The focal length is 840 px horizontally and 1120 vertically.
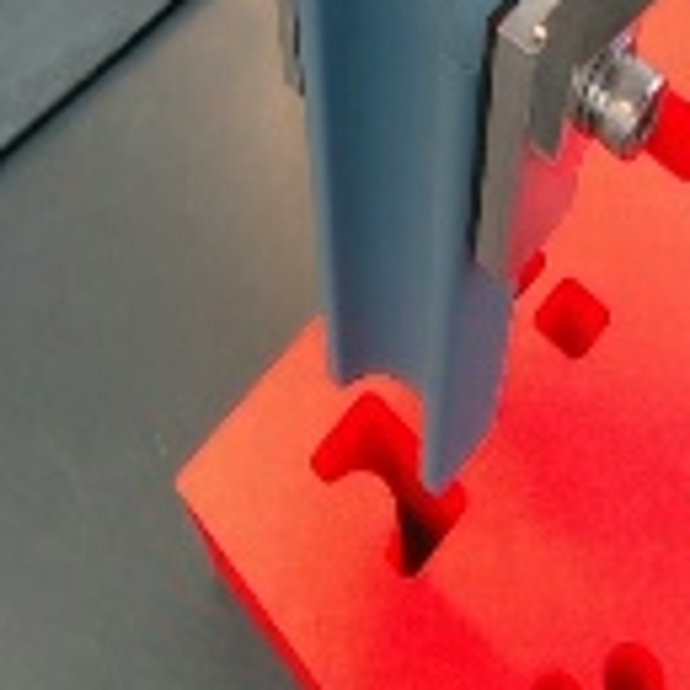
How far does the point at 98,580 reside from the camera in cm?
28.9

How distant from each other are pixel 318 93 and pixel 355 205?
0.024m

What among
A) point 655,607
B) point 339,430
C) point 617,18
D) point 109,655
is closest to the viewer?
point 617,18

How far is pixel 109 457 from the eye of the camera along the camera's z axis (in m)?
0.309

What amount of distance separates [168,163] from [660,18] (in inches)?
8.15

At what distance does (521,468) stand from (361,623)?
55mm

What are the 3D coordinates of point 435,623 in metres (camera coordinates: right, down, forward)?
(0.024, 0.054, 0.218)

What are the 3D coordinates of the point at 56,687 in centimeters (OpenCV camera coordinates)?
(-9.3, 8.3, 27.6)

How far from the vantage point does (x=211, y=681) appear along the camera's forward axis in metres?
0.270

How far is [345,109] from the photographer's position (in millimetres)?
146

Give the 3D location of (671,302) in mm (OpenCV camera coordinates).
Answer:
(99, -10, 249)

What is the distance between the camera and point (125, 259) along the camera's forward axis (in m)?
0.347

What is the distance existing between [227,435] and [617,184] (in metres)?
0.139

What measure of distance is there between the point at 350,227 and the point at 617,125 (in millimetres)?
69

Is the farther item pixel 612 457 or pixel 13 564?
pixel 13 564

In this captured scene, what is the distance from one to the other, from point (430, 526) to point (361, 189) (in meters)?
0.130

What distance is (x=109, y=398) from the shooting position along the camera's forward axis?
31.9cm

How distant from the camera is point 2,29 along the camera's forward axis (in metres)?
0.378

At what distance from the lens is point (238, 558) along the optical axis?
0.766 ft

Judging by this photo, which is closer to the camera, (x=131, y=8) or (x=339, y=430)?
(x=339, y=430)

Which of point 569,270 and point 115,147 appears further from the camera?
point 115,147

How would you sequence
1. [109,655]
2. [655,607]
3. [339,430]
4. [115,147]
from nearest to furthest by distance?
[655,607]
[339,430]
[109,655]
[115,147]

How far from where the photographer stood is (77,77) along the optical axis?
39.0 centimetres
